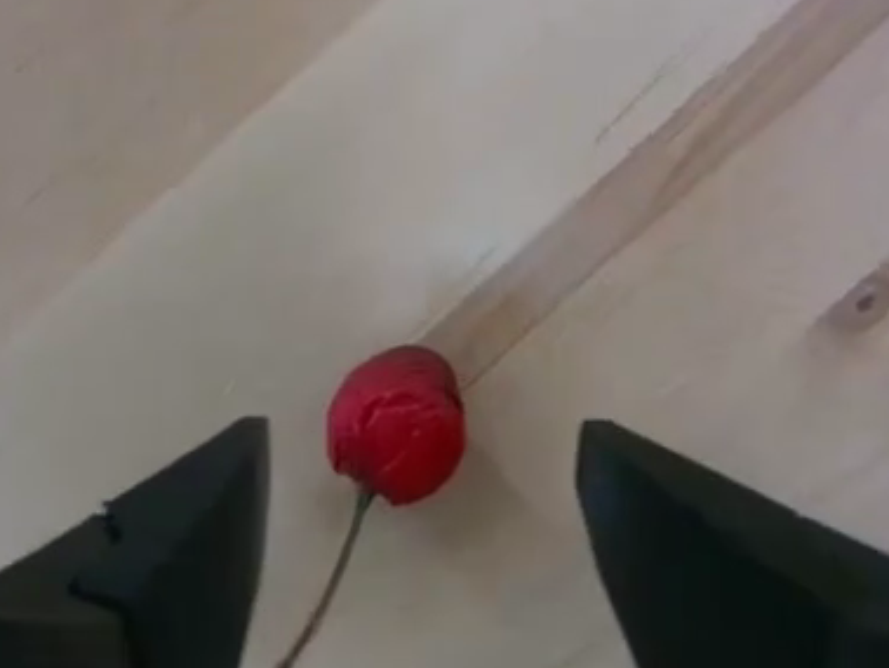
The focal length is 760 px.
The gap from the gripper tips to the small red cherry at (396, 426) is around 0.006 meters.
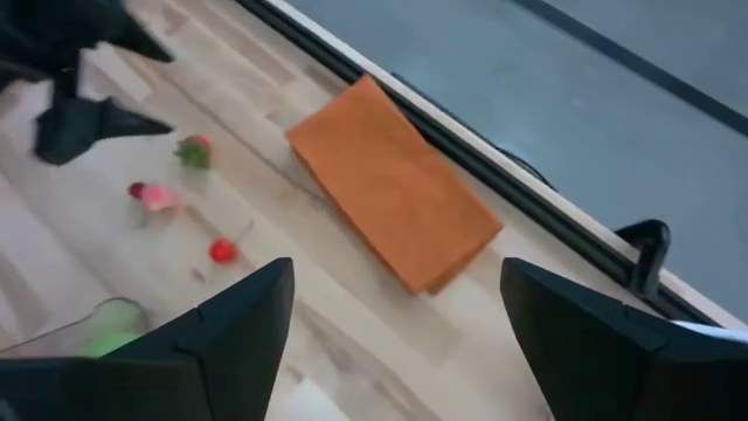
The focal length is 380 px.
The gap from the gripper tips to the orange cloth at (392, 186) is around 0.309 meters.
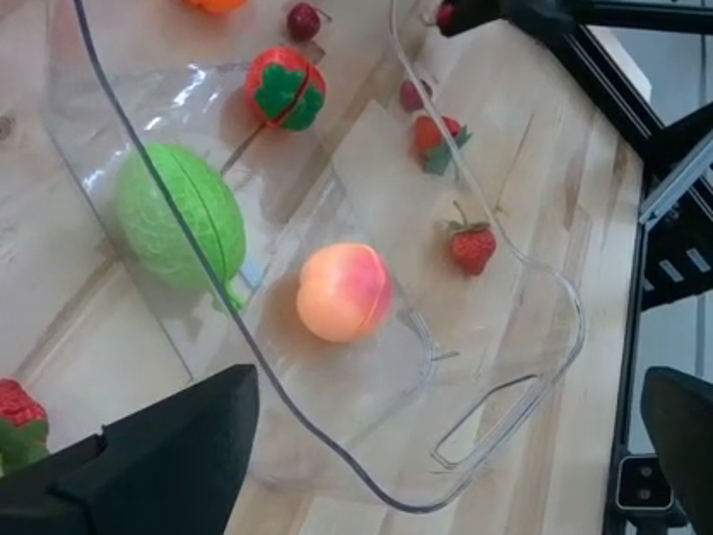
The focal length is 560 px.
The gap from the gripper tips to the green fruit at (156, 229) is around 0.176 meters.
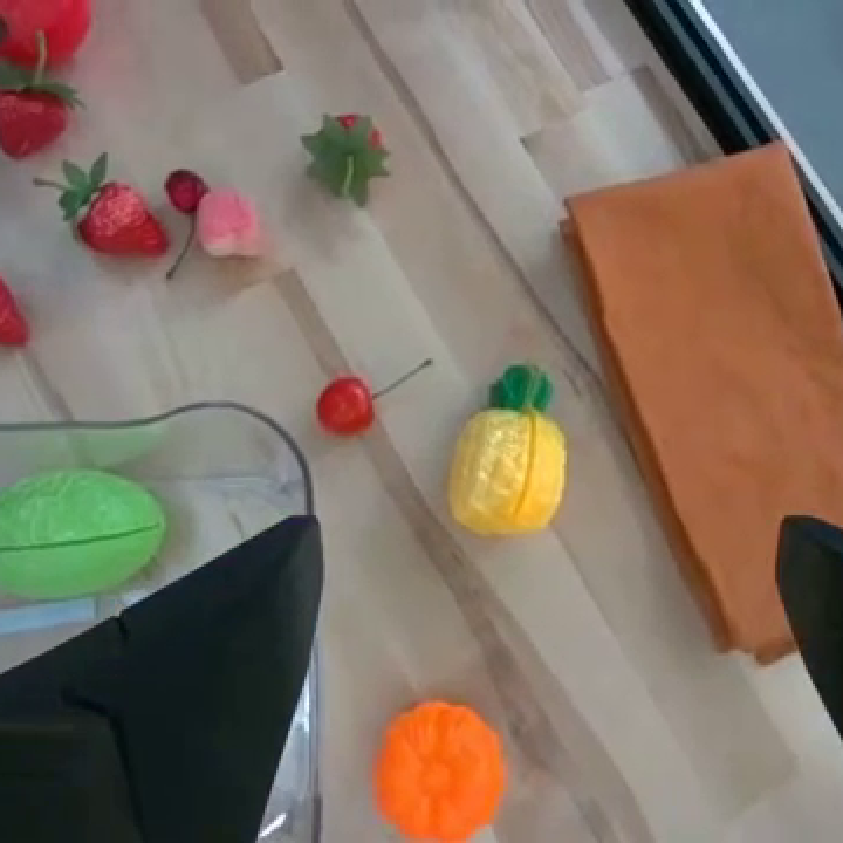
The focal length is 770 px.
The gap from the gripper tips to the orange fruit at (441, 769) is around 0.217 meters.
